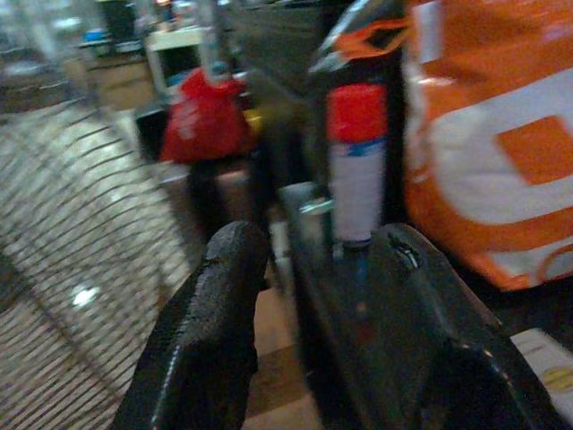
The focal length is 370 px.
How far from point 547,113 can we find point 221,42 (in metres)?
0.900

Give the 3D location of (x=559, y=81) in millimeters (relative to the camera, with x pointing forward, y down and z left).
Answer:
(298, -121, -225)

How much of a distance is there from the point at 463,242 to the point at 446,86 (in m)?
0.169

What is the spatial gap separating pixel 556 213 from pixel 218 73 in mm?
874

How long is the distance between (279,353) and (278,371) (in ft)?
0.201

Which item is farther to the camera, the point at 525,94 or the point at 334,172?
the point at 334,172

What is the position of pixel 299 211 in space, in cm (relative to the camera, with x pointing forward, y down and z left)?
(60.9, -1.9, -1.4)

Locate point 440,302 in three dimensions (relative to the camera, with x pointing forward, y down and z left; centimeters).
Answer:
(6.6, 1.4, -2.7)

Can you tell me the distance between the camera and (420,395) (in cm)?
6.7

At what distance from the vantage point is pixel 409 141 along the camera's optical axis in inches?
17.41

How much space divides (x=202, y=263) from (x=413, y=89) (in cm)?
38.8

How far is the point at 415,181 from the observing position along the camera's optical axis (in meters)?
0.436

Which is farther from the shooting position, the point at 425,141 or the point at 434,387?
the point at 425,141

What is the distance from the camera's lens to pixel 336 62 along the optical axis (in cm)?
50.2

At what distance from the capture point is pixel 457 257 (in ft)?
1.386

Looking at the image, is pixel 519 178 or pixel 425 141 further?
pixel 425 141

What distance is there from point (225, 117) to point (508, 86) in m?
0.794

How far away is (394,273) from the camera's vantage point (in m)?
0.082

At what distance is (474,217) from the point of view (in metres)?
0.376

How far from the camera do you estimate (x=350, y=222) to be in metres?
0.497

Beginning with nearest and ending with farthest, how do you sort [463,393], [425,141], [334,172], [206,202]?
[463,393] → [425,141] → [334,172] → [206,202]

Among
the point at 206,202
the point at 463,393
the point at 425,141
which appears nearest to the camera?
the point at 463,393

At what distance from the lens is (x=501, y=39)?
0.998ft
